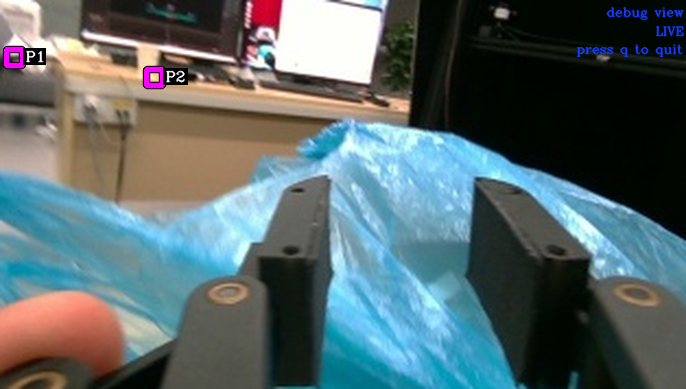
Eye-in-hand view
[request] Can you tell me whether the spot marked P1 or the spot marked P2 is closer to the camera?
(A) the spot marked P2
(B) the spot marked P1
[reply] A
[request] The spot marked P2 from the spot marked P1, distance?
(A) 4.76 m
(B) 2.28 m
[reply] B
